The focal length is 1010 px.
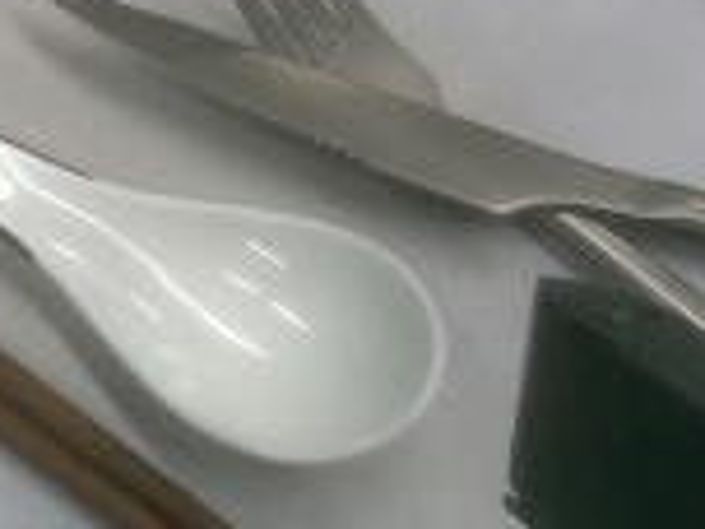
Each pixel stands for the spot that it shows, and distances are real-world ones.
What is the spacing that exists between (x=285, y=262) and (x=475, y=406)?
4.3cm

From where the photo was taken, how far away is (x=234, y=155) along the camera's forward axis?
19.3 cm

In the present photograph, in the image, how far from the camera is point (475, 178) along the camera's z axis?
19.1 centimetres

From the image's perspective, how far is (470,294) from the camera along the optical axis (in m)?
0.19

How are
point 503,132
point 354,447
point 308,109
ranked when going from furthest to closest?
1. point 503,132
2. point 308,109
3. point 354,447

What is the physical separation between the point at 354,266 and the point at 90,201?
46mm

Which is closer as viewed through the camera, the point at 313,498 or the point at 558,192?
the point at 313,498

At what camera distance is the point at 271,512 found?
17.2 cm

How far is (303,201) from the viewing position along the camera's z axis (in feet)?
0.63

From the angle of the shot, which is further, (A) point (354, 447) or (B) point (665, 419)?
(A) point (354, 447)

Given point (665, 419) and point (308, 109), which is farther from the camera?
point (308, 109)

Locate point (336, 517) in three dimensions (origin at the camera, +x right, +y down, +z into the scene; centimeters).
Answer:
(-0.3, 4.3, 17.4)

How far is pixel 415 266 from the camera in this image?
0.19 metres

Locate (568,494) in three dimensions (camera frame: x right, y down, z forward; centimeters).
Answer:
(1.8, 2.0, 9.6)

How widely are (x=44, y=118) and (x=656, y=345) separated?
13.0 cm

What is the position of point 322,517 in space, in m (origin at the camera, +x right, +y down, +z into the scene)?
(-0.006, 0.043, 0.173)

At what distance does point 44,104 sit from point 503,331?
9.5 centimetres

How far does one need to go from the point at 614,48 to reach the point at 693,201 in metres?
0.04

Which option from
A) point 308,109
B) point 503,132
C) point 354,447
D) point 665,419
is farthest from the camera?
point 503,132

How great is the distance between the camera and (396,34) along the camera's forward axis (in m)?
0.21

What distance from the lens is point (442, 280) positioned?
0.19 m

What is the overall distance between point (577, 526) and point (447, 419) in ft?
0.30

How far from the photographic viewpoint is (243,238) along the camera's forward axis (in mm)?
175
